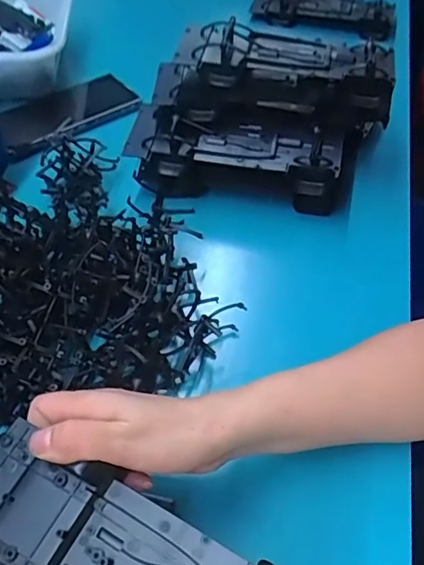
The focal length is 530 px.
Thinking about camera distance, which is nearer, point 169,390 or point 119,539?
point 119,539

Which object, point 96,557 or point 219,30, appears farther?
point 219,30

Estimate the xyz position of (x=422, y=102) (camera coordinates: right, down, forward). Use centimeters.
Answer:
(43.3, -36.7, 108.2)

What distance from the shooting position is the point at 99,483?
264mm

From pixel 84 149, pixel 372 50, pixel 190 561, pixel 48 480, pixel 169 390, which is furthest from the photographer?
pixel 84 149

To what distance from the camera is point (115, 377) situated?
375 millimetres

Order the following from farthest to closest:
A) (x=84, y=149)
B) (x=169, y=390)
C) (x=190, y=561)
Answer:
(x=84, y=149) → (x=169, y=390) → (x=190, y=561)

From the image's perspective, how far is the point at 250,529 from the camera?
32.6 centimetres

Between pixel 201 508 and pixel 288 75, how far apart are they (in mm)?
356

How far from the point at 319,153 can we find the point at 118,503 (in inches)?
12.62

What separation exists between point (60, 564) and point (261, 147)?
0.353 m

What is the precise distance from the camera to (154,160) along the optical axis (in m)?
0.484

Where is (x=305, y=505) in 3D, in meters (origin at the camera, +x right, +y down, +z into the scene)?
(0.061, 0.147, 0.332)

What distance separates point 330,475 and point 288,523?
0.135 ft

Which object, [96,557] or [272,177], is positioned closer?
[96,557]

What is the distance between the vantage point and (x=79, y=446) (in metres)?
0.255

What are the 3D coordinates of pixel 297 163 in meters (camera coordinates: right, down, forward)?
(0.074, -0.101, 0.455)

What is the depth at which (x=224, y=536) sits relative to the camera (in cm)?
32.3

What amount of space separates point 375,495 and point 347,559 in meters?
0.044

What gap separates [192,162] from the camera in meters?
0.470

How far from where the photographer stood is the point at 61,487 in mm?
266

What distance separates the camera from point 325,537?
1.063ft

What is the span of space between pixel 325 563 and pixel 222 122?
36.3 cm
